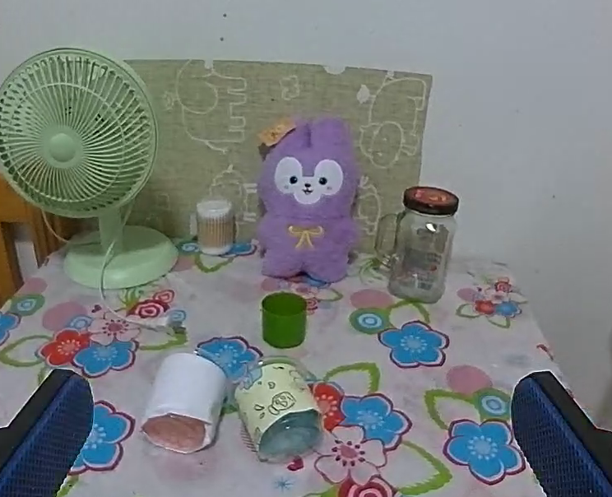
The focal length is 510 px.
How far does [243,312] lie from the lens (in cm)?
63.5

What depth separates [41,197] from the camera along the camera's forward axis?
570mm

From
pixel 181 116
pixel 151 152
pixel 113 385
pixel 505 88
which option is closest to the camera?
pixel 113 385

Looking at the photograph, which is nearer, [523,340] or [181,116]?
[523,340]

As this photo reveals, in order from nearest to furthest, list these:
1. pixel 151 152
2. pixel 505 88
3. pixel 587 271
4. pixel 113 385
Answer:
1. pixel 113 385
2. pixel 151 152
3. pixel 505 88
4. pixel 587 271

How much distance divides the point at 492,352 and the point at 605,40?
502mm

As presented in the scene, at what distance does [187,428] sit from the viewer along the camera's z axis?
1.339 feet

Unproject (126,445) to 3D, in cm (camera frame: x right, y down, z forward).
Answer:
(-16.5, 18.3, 42.2)

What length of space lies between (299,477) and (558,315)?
0.642 metres

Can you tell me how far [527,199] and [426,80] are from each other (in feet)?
0.830

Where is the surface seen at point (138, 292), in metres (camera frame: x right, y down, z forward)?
(-0.227, 0.061, 0.662)

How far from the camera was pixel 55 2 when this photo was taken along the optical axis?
2.141 feet

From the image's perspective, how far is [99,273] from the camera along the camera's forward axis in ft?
2.179

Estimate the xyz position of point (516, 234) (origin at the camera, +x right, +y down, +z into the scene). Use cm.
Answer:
(34.5, -2.0, 78.2)

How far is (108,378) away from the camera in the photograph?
1.646 ft

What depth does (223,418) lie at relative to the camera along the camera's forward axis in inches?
18.42

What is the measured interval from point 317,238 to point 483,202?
0.282m

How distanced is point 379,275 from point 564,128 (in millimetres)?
371

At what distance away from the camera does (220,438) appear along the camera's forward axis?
1.451 ft

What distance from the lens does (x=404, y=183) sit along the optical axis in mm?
759

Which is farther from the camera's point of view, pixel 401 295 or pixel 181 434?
pixel 401 295

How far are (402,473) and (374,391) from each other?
114mm

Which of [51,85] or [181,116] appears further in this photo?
[181,116]
